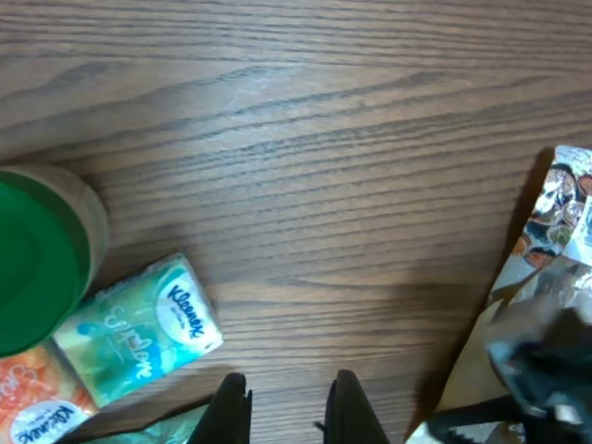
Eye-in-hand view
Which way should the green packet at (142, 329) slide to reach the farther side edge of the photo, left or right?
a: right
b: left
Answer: a
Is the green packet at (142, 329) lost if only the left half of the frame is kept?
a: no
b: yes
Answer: a
